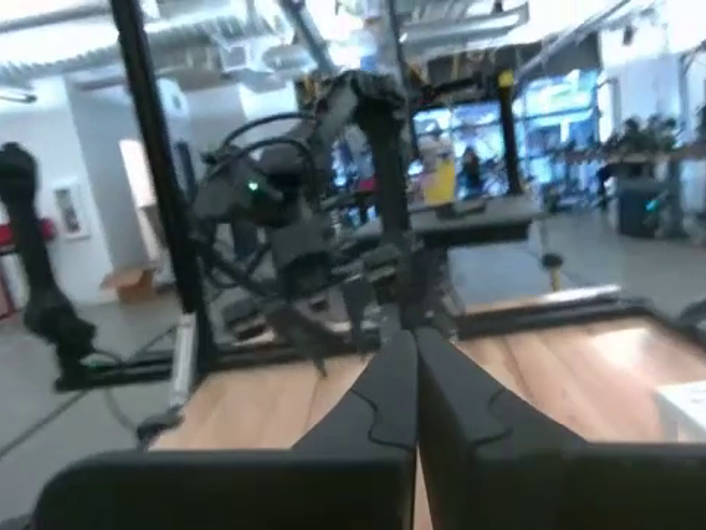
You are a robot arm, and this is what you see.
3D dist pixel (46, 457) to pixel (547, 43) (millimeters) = 5660
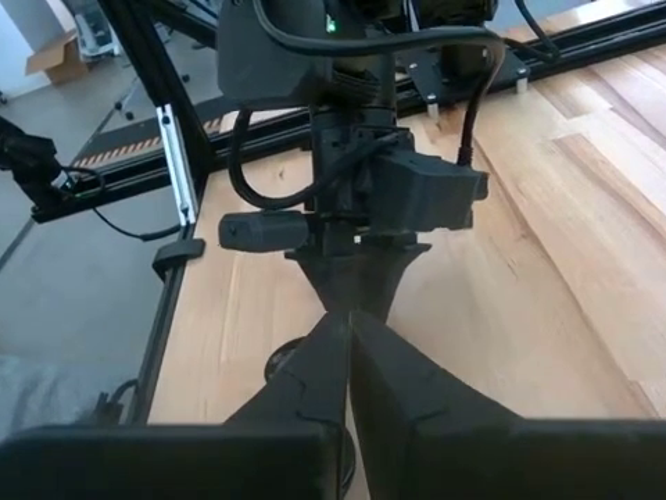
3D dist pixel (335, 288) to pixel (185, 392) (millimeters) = 163
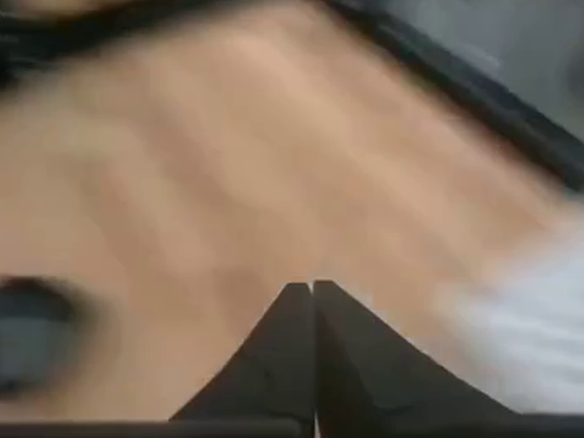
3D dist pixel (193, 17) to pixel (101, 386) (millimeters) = 420
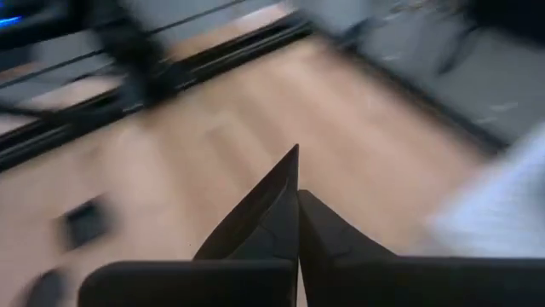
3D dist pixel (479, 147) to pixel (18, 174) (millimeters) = 745
